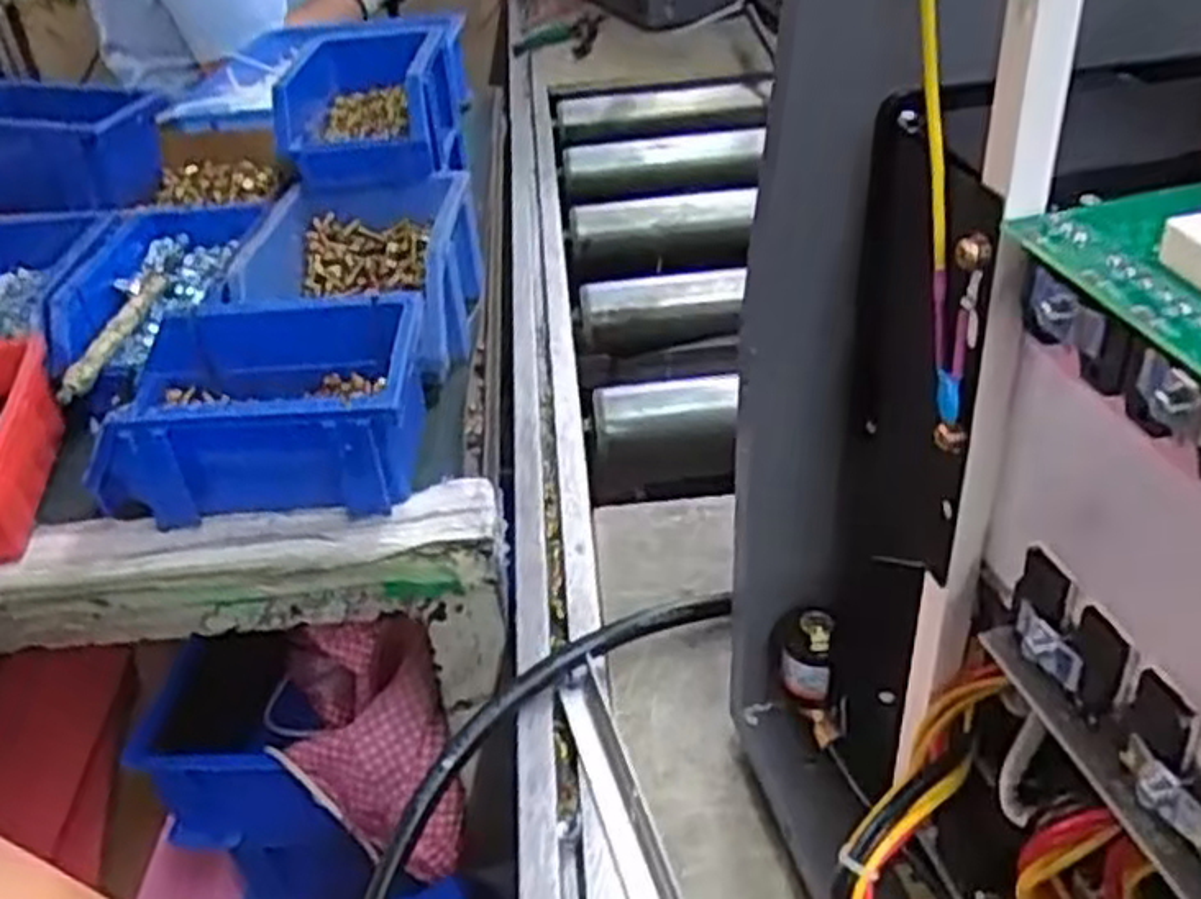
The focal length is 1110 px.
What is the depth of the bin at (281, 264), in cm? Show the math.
Endpoints: (225, 275), (484, 275)
Actual size ≈ 16.1 cm
Size in pixels = 484 - 225 = 259 px
Distance from the camera = focal length · actual size / size in pixels = 1110 · 16.1 / 259 = 69.0 cm
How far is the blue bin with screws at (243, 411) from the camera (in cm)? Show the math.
Endpoints: (97, 431), (425, 409)
Actual size ≈ 17.0 cm
Size in pixels = √((425 - 97)² + (431 - 409)²) = 329 px
Distance from the camera = focal length · actual size / size in pixels = 1110 · 17.0 / 329 = 57.4 cm
